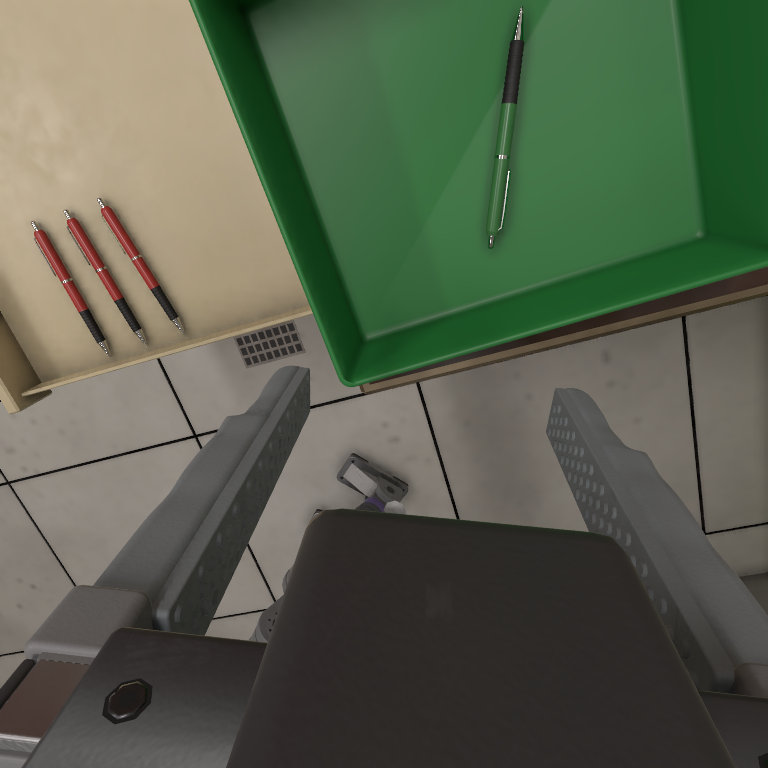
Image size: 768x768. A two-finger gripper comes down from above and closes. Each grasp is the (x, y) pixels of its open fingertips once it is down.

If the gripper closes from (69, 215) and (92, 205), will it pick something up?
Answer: No

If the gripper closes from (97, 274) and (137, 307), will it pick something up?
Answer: No

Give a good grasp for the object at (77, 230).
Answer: [[97, 285], [122, 272]]

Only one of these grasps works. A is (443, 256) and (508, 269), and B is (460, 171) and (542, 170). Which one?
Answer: B

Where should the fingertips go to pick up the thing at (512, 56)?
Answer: [[479, 137], [528, 139]]

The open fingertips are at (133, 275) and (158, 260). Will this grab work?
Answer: Yes

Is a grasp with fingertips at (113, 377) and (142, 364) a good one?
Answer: No

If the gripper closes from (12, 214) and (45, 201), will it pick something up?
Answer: No

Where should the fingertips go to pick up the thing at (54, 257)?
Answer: [[64, 296], [88, 284]]

